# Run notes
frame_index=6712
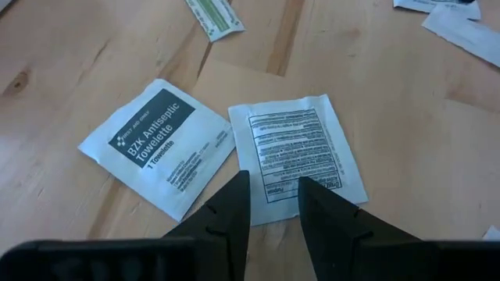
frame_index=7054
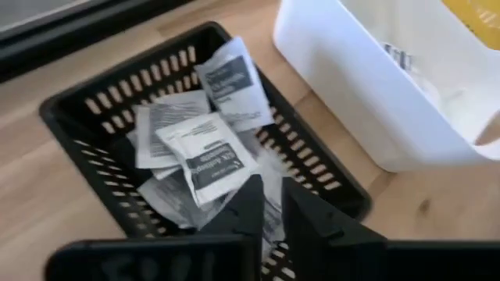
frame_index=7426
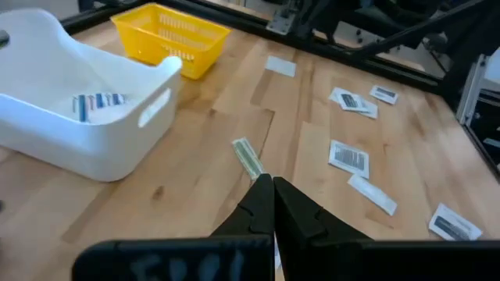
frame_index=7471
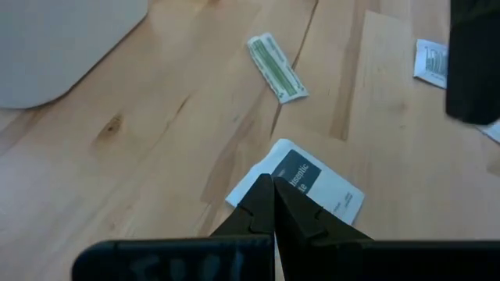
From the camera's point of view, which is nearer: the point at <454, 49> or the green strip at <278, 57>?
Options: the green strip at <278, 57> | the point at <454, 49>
the point at <454, 49>
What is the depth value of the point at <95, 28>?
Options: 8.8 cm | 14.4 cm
14.4 cm
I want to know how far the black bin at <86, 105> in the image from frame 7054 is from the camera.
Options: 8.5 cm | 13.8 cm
13.8 cm
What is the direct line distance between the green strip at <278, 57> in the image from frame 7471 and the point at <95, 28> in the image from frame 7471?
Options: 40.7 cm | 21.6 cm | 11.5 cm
11.5 cm
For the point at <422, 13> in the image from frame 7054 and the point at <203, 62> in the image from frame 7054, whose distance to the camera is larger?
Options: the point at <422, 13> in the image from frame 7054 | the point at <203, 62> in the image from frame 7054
the point at <422, 13> in the image from frame 7054
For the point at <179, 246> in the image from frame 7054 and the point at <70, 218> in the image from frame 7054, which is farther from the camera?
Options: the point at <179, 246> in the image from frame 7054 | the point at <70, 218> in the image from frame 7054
the point at <70, 218> in the image from frame 7054
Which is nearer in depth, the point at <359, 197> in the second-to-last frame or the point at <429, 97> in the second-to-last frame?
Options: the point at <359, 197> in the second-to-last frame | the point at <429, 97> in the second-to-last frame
the point at <359, 197> in the second-to-last frame
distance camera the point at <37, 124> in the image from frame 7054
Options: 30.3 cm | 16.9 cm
16.9 cm
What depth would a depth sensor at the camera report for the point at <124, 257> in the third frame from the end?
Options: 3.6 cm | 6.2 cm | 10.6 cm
3.6 cm
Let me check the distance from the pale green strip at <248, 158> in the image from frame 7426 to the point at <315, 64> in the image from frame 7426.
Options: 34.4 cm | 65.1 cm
34.4 cm
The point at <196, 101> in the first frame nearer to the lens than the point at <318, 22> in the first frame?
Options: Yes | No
Yes
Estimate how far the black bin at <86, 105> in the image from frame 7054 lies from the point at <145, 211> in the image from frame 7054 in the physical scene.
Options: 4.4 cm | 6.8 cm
6.8 cm
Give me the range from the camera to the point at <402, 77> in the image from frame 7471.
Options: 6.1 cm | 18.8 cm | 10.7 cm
18.8 cm
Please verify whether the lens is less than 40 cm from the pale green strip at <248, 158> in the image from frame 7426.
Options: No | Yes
Yes
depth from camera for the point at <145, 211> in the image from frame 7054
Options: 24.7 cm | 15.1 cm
15.1 cm
